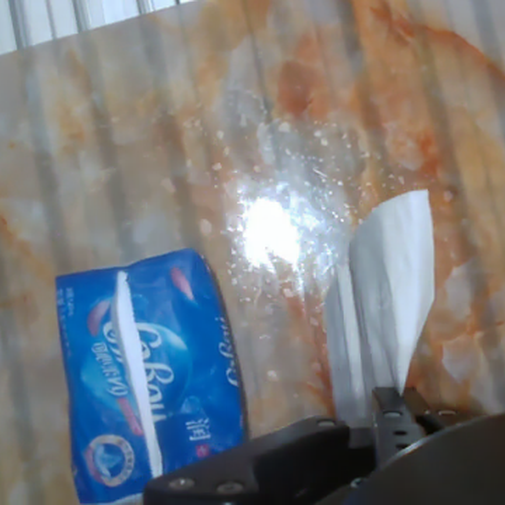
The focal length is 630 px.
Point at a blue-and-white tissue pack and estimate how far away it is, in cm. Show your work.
Pixel: (146, 341)
Opposite edges: (69, 389), (236, 363)
Size in the image = √((236 - 69)² + (389 - 363)²) = 169 px
Real size ≈ 10.0 cm
Distance = focal length × real size / size in the image = 630 × 10.0 / 169 = 37.3 cm
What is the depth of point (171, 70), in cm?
44.6
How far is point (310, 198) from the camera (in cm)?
43.5
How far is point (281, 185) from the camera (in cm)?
43.6
